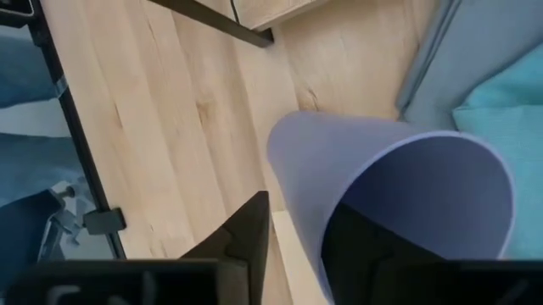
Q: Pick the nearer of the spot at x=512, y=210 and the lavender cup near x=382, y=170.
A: The spot at x=512, y=210
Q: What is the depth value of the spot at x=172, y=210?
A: Approximately 0.286 metres
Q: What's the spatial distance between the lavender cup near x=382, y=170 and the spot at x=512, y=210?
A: Approximately 0.066 metres
